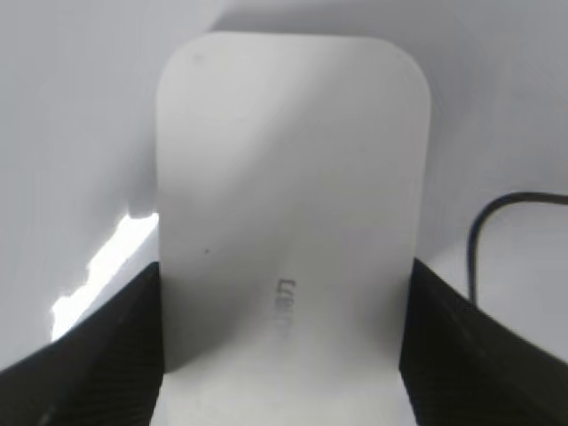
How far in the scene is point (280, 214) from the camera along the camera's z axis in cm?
10.7

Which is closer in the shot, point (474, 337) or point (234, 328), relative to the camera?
point (474, 337)

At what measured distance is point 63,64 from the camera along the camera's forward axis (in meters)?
0.127

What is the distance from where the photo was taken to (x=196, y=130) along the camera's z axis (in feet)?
0.337

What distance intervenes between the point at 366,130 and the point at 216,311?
5.9 cm

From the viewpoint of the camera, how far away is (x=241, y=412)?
0.116 m

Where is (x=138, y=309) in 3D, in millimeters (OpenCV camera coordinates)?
(-31, 23, 91)

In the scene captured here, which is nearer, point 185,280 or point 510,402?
point 510,402

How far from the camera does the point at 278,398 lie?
0.116 m

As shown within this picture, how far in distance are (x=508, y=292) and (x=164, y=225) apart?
0.383 ft

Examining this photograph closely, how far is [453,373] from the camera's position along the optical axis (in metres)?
0.083

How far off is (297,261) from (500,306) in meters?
0.085

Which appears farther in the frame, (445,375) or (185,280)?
(185,280)

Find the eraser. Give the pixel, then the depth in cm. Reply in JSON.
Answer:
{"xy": [288, 178], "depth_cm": 10.5}

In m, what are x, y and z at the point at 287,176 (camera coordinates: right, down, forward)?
(0.000, -0.005, 0.105)

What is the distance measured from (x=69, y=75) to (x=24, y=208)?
0.045 meters

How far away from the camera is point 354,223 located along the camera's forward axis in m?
0.106

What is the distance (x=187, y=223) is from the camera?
107 millimetres
